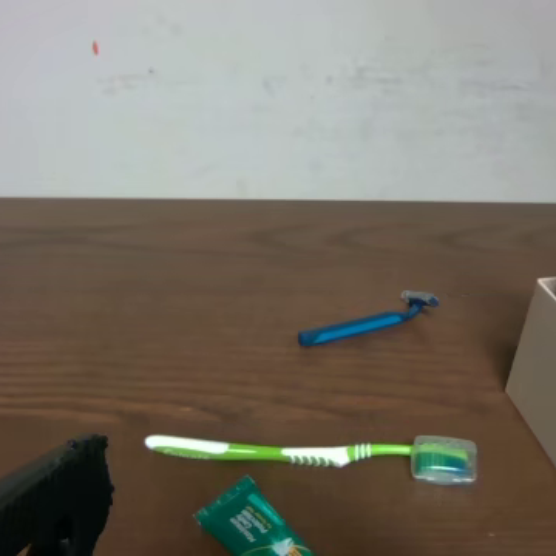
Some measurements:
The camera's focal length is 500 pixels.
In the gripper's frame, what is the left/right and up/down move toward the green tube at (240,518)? It's 49mm to the left and 147mm down in the gripper's frame.
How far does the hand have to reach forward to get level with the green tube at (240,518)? About 102mm along the axis.
